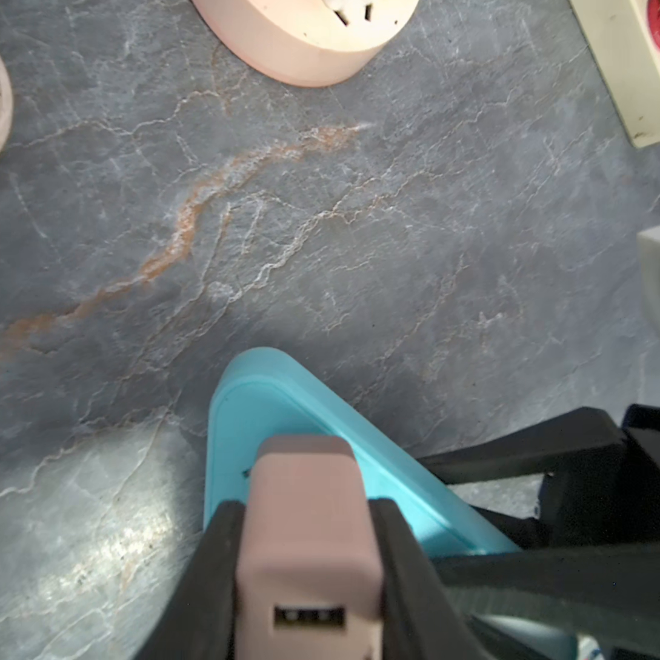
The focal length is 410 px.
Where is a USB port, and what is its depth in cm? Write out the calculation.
Pixel: (306, 618)
Edge pixels: (274, 616), (344, 617)
Apparent size = sqrt((344 - 274)^2 + (617 - 616)^2) = 70 px
Actual size ≈ 1.1 cm
Distance from the camera = focal length * actual size / apparent size = 410 * 1.1 / 70 = 6.4 cm
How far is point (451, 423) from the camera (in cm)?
21.1
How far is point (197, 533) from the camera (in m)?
0.16
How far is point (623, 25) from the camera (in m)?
0.25
